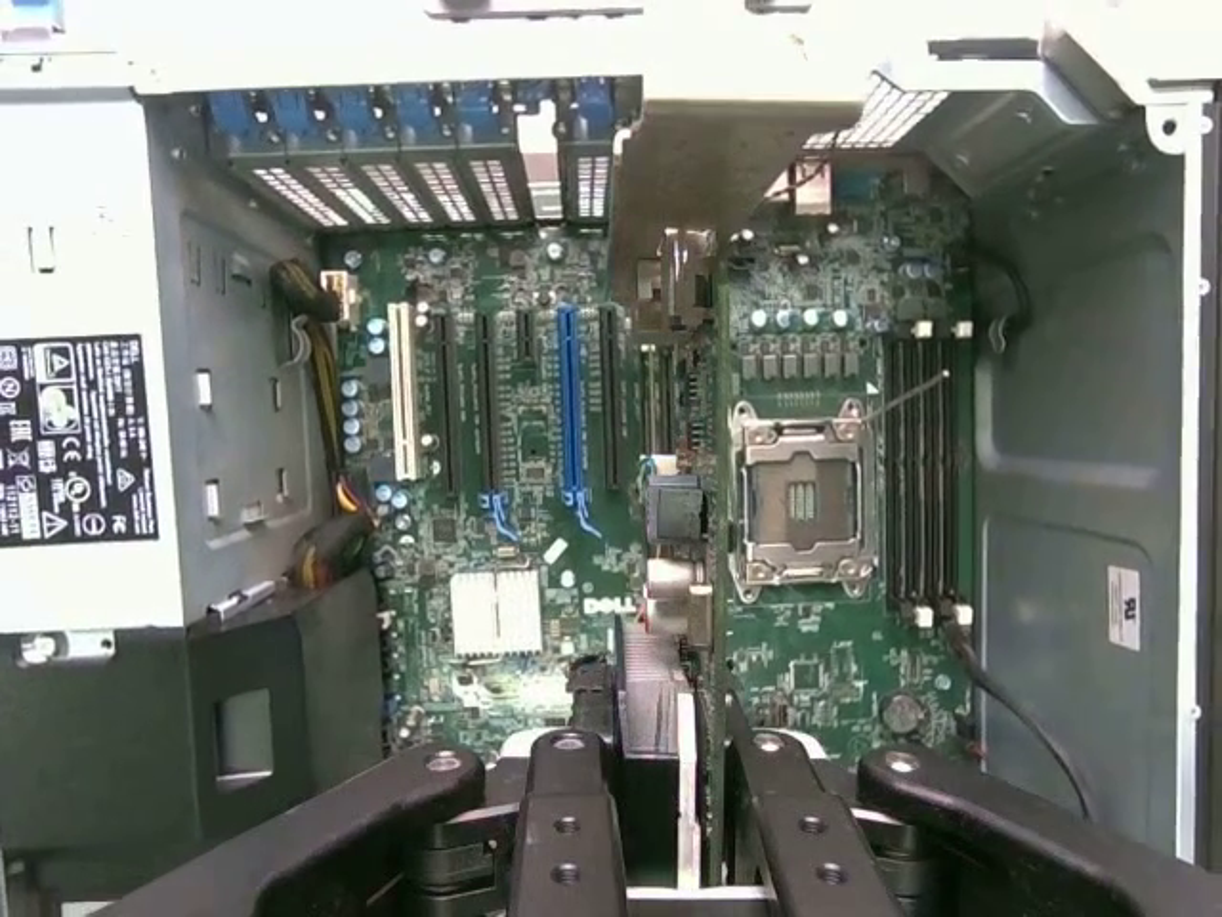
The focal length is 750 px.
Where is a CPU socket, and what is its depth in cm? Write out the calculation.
Location: (804, 482)
Opposite edges: (803, 420), (806, 582)
Span in pixels = sqrt((806 - 803)^2 + (582 - 420)^2) = 162 px
Physical span: about 8.3 cm
Distance = focal length * physical span / span in pixels = 750 * 8.3 / 162 = 38.4 cm
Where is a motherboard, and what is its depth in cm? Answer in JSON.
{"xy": [562, 463], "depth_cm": 37.9}
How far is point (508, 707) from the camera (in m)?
0.384
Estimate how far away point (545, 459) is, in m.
0.379
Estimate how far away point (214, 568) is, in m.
0.257
